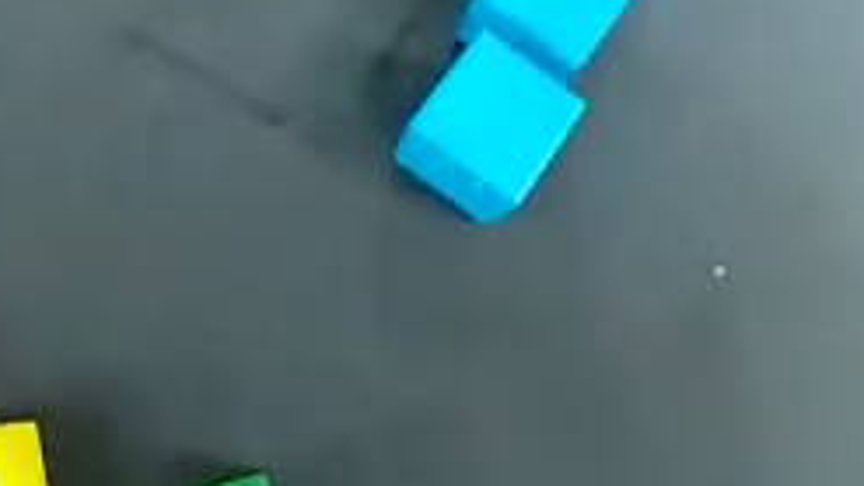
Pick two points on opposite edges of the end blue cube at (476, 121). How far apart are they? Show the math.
Actual span: about 3.0 cm
Edges: (436, 91), (545, 173)
Apparent span = sqrt((545 - 436)^2 + (173 - 91)^2) = 136 px
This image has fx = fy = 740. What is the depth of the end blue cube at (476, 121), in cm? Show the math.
Depth = focal length * actual span / apparent span = 740 * 3.0 / 136 = 16.3 cm
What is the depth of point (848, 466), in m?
0.21
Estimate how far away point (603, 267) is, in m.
0.19
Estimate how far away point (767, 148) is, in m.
0.21
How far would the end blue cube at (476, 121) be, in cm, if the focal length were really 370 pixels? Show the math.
Depth = focal length * actual span / apparent span = 370 * 3.0 / 136 = 8.2 cm
